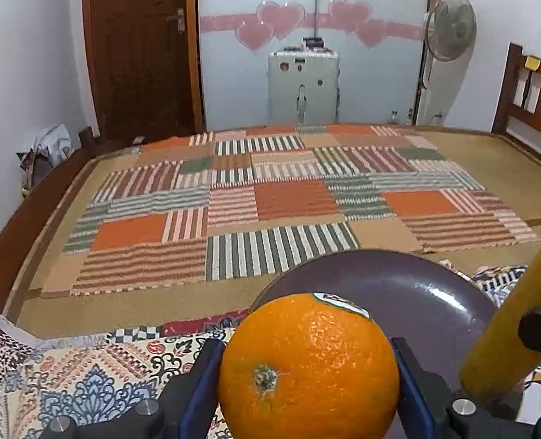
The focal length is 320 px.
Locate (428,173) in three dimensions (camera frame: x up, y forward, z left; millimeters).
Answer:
(153, 882, -471)

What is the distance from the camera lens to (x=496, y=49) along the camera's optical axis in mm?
1229

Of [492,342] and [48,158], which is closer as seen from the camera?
[492,342]

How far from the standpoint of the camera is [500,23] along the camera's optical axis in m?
1.138

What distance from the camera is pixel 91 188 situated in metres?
0.900

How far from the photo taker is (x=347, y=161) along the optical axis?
3.076ft

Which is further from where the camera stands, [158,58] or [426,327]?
[158,58]

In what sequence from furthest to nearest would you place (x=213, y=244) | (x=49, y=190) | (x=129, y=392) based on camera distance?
(x=49, y=190)
(x=213, y=244)
(x=129, y=392)

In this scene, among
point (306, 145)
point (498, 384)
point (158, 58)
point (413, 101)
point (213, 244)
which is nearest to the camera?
point (498, 384)

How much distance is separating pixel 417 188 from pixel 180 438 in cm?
85.7

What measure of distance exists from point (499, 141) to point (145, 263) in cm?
158.5

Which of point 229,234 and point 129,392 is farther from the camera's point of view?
point 229,234

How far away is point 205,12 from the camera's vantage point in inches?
62.98

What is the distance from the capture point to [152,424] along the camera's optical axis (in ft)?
0.213

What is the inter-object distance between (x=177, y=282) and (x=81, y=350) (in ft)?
1.060

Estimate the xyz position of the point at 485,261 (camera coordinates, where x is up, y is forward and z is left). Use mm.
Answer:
(-75, 548, -439)

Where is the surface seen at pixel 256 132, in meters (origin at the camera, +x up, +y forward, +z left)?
(0.329, 1.182, 0.056)

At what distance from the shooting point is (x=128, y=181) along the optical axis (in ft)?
2.995

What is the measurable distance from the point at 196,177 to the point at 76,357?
2.314ft

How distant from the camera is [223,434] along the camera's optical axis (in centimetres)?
16.5

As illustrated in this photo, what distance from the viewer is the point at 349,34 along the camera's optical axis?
1751 mm

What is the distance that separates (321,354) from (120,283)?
0.562 meters

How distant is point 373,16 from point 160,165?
65.42 inches
